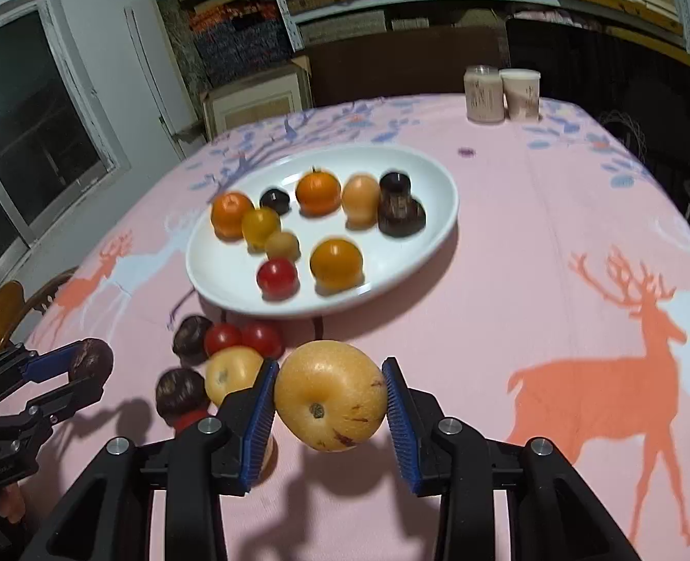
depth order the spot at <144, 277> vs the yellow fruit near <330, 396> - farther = spot at <144, 277>
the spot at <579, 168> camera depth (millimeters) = 291
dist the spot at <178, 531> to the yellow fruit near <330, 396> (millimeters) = 64
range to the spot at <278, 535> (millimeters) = 126
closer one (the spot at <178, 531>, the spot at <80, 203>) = spot at <178, 531>
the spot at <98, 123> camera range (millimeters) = 999
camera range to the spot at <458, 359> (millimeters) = 183
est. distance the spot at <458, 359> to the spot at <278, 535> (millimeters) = 148
